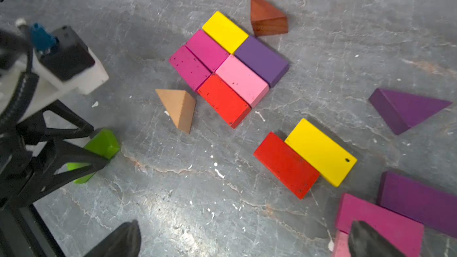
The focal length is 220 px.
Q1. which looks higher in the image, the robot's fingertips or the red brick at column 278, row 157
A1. The red brick at column 278, row 157 is higher in the image.

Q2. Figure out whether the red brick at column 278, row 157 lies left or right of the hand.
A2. It's right for the red brick at column 278, row 157.

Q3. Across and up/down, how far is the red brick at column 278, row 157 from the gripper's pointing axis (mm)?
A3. The in-plane displacement from the gripper axis to the red brick at column 278, row 157 amounts to 31 millimetres to the right and 50 millimetres down.

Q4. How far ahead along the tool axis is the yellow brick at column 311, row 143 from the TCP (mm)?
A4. 114 millimetres or so.

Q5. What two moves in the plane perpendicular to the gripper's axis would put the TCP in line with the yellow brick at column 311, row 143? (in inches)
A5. Move the gripper 2.5 inches to the right and 1.5 inches down.

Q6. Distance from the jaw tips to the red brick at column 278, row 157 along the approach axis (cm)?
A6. Roughly 11.0 centimetres ahead of the tips.

